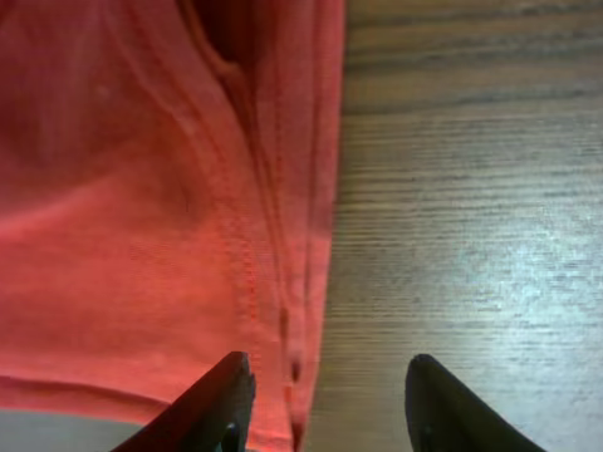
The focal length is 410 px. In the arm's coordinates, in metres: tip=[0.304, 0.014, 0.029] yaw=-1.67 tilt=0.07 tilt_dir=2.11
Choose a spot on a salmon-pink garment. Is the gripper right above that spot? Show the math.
Salmon-pink garment: pixel (135, 113)
Spot straight below the gripper: (336, 276)
Offset right in the image ≈ -0.056 m
Offset up in the image ≈ 0.051 m
Image right, in the arm's axes = (cos(yaw), sin(yaw)) = (cos(-1.67), sin(-1.67)) = (-0.099, -0.995)
Image up, in the arm's axes = (-sin(yaw), cos(yaw)) = (0.995, -0.099)
Move = offset right × image right + offset up × image up = -0.056 × (-0.099, -0.995) + 0.051 × (0.995, -0.099) = (0.056, 0.051) m
Target = tip + move = (0.304, 0.014) + (0.056, 0.051) = (0.360, 0.065) m
Length of the move = √(0.056² + 0.051²) = 0.076 m
Lined up (within 0.02 m)? 0.076 ≥ 0.02, so no
